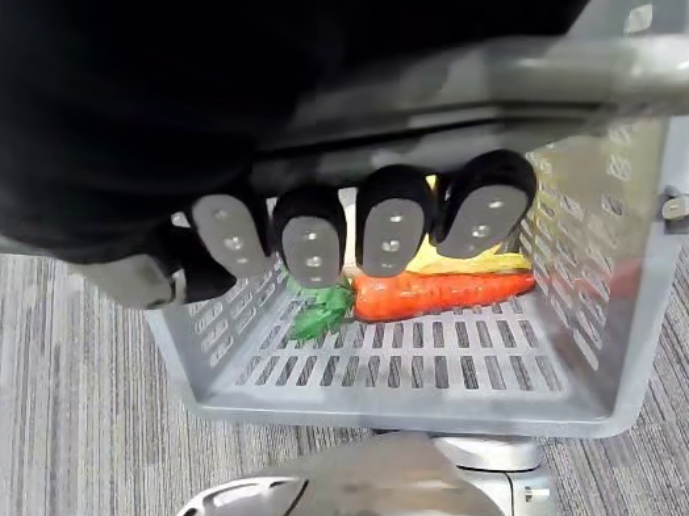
**The surface at [80, 415] and the surface at [425, 201]: which one is nearer to the camera?**
surface at [425, 201]

**How far is the surface at [642, 129] from me, looking through this camera? Measure in centimeters. Digits only.**
19.9

**I need to know: is the surface at [470, 164] nearer the camera than the surface at [559, 453] is? Write 1 for yes and 0 for no.**
1

**Ranking the surface at [584, 353] and the surface at [420, 122] by distance from the camera, which comes out farther?**
surface at [584, 353]

**How far is the surface at [80, 415] away from the surface at [425, 201]? Measure in centimeters. Digits only.**
71.3

